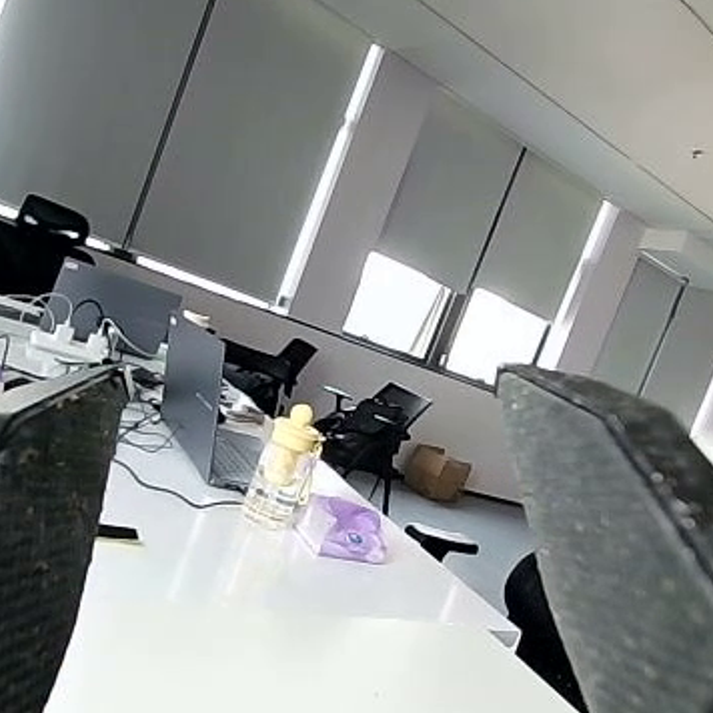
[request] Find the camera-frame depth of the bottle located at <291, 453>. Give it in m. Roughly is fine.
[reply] 0.90 meters
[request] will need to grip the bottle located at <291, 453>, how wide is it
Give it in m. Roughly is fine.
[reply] 0.08 meters
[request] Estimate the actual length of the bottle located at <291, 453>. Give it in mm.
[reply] 188 millimeters
